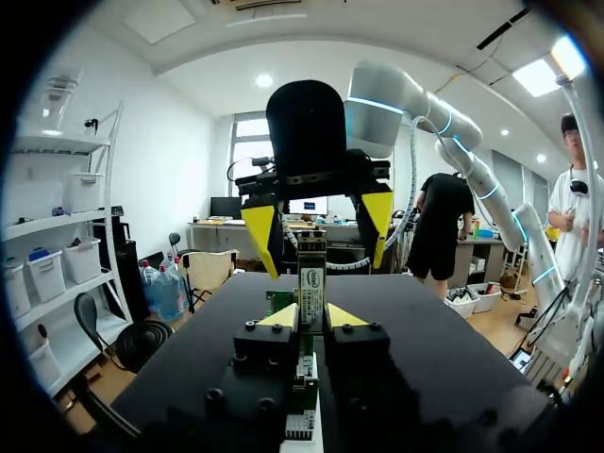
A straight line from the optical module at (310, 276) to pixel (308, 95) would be 0.144 m long.
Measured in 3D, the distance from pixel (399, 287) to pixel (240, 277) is 0.557 m.
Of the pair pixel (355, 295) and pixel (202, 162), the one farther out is pixel (202, 162).
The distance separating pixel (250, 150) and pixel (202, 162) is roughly 0.870 m.
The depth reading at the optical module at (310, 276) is 0.118 m.
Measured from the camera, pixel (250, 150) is 3.156 m away.
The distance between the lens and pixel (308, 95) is 0.141 m.
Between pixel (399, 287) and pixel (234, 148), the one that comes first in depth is pixel (399, 287).
